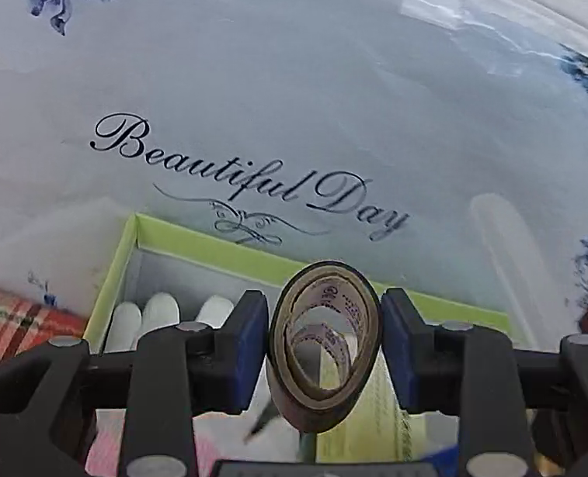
(1) The point at (3, 402) is how far from the camera?
A: 50 mm B: 84 mm
Solution: B
(2) The point at (298, 233) is how far from the camera?
A: 318 mm B: 160 mm C: 634 mm
Solution: A
(3) The point at (516, 271) is how far from the camera?
A: 336 mm B: 192 mm C: 63 mm D: 110 mm
Solution: A
(4) The point at (578, 400) is how far from the camera?
A: 136 mm B: 49 mm C: 82 mm
Solution: C
(5) The point at (65, 299) is how far from the camera?
A: 352 mm B: 704 mm
Solution: A
(6) The point at (455, 160) is how far from the camera?
A: 292 mm B: 202 mm
Solution: A
